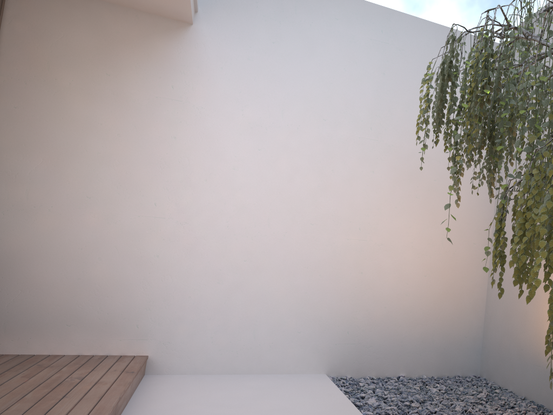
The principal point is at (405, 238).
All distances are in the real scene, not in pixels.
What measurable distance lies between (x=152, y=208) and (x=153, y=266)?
422 mm

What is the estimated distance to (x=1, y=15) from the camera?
2.97 meters

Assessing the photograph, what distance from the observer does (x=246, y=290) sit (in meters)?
3.51

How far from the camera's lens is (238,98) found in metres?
3.53

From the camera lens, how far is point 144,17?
3.30 metres

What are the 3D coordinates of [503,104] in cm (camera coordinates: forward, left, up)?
(188, -40, 56)

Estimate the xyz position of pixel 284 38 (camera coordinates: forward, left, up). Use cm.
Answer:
(368, 100, 162)

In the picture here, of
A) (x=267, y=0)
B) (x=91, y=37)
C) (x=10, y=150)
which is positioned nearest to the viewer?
(x=10, y=150)

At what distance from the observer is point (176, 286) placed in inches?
131

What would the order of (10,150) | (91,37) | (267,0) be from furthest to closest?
(267,0), (91,37), (10,150)

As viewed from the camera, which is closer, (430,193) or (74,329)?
(74,329)

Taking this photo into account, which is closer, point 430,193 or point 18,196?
point 18,196

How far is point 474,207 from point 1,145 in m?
3.58

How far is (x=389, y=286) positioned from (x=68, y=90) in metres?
2.75

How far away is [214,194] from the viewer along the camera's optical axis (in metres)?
3.45

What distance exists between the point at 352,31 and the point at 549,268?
338 cm

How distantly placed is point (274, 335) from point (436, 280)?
147 cm

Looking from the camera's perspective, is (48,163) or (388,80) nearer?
(48,163)

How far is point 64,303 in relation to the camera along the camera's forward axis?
3068 millimetres

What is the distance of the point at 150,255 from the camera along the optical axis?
327cm

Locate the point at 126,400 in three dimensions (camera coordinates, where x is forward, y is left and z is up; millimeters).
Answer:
(2559, 1548, -912)

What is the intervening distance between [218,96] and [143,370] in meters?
2.06

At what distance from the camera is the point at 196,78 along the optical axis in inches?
135
